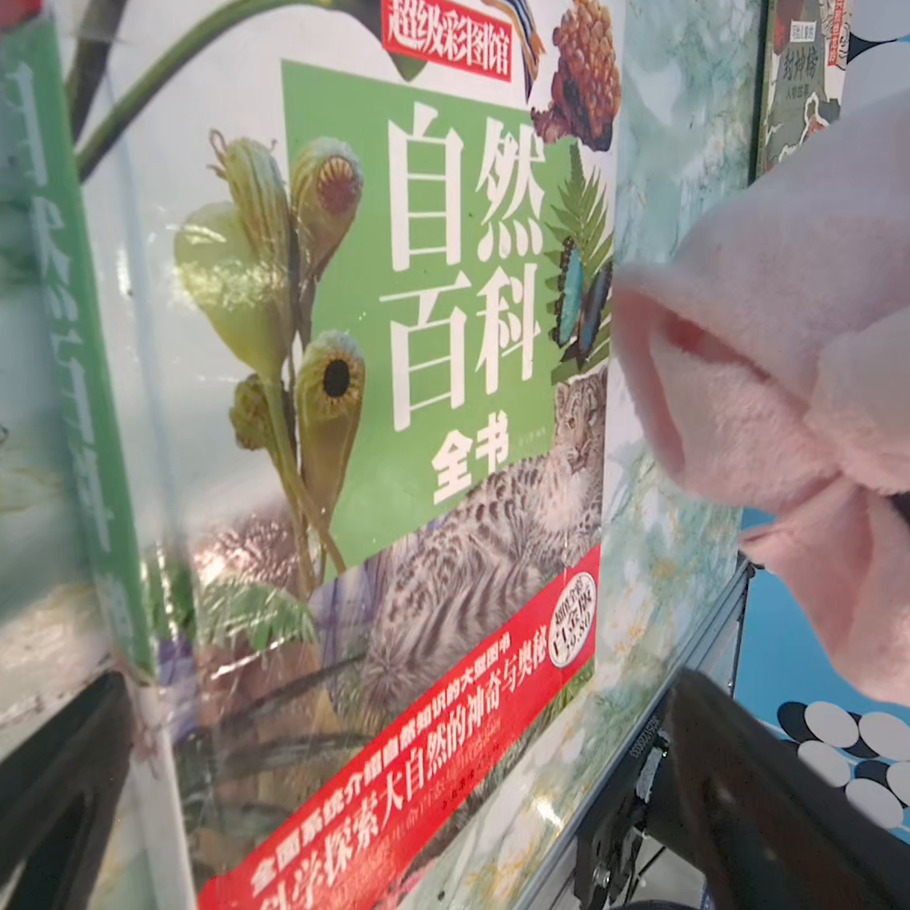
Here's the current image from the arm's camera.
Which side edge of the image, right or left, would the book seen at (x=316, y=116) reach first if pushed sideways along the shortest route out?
left

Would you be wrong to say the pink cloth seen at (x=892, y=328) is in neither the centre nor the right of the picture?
yes

